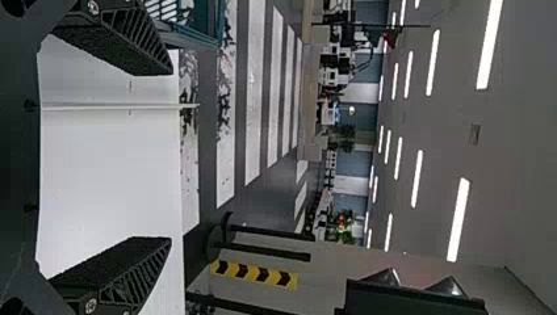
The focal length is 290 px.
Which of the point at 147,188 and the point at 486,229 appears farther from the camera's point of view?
the point at 486,229

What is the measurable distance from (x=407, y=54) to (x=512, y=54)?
19.030 ft

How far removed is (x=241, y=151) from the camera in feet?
10.097

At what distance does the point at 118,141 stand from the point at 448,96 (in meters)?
5.265

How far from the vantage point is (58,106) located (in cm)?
31.9

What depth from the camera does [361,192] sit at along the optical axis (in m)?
13.426

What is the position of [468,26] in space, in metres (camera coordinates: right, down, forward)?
(2.755, -1.883, 4.098)

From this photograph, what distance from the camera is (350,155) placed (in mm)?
13438

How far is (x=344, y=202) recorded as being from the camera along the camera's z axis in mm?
13583

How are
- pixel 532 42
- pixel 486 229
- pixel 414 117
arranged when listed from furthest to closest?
pixel 414 117 > pixel 486 229 > pixel 532 42

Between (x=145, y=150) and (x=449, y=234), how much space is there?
462.9 centimetres

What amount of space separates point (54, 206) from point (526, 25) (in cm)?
382.1

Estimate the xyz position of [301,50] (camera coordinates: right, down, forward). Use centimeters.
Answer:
(48.2, -223.6, 600.7)

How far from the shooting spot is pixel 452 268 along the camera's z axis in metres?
2.648

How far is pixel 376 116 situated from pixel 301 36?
802.5cm

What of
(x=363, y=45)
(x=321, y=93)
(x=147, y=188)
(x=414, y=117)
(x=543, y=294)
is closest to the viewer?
(x=147, y=188)

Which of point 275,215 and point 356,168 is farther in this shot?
point 356,168

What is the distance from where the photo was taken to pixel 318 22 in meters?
6.230

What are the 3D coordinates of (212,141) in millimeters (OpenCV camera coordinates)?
(-556, -127, 2389)

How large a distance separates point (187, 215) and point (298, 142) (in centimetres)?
482.9

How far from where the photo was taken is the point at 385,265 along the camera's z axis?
104.75 inches

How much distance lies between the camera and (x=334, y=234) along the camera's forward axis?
1044.8 cm

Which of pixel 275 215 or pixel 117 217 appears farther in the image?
pixel 275 215
